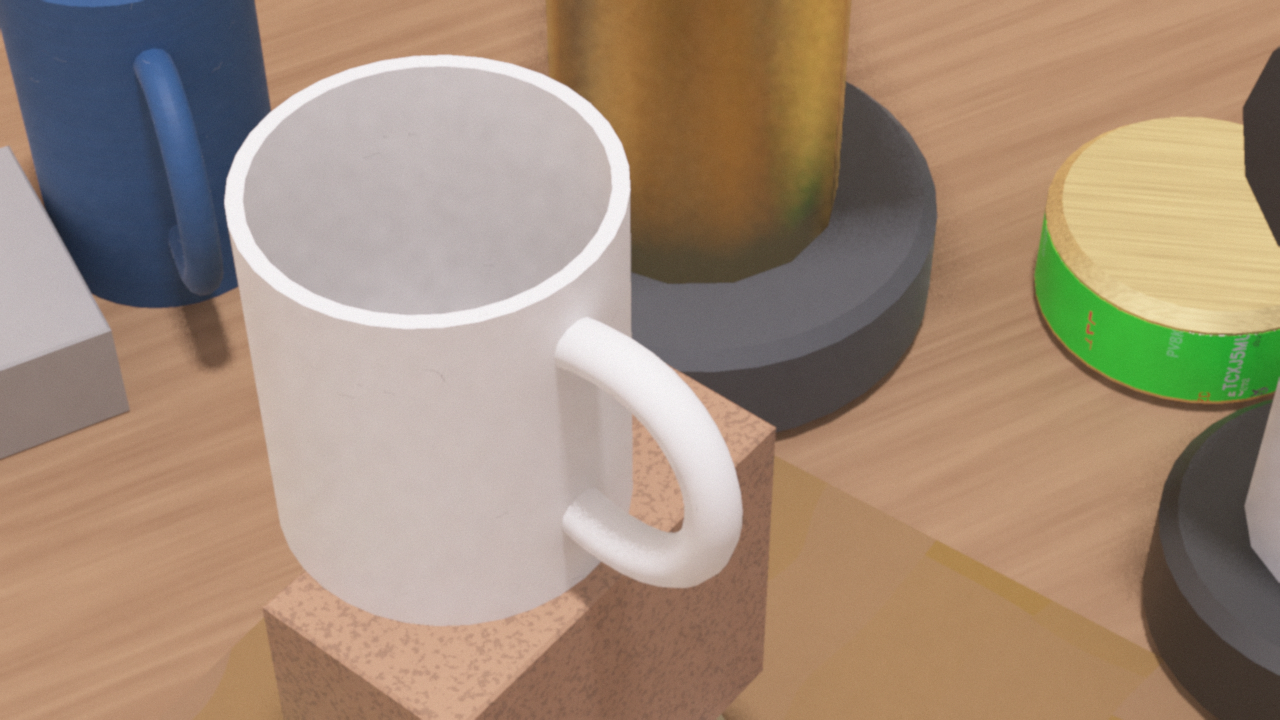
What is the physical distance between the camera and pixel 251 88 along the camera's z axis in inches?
25.74

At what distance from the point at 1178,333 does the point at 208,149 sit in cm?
26.1

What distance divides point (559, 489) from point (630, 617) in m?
0.048

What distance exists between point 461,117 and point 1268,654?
0.234 metres

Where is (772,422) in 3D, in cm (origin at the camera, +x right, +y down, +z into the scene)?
(3.5, 1.6, 63.9)

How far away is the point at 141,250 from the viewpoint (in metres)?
0.666

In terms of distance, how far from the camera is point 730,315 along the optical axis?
24.76 inches

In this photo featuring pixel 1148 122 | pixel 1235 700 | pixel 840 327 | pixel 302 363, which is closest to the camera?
pixel 302 363

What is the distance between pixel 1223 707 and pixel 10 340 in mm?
318

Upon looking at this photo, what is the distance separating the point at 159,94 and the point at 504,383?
0.746ft

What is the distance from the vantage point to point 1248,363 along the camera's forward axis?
639 mm

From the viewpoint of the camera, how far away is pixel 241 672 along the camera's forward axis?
1.950ft

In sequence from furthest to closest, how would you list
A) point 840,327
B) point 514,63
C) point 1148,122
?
point 514,63 → point 1148,122 → point 840,327

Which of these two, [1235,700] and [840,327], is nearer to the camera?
[1235,700]

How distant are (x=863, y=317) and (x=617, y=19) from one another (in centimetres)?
10.8

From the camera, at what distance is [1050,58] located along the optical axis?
2.480ft

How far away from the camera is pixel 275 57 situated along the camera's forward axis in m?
0.758

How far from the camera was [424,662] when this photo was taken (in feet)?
1.475

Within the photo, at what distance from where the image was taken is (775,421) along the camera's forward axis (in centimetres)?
63.9

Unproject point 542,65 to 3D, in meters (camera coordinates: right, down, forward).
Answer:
(-0.030, -0.091, 0.755)

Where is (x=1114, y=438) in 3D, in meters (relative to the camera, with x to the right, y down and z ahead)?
(0.126, 0.021, 0.647)

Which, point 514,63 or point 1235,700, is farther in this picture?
point 514,63

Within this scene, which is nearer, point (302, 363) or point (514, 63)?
point (302, 363)
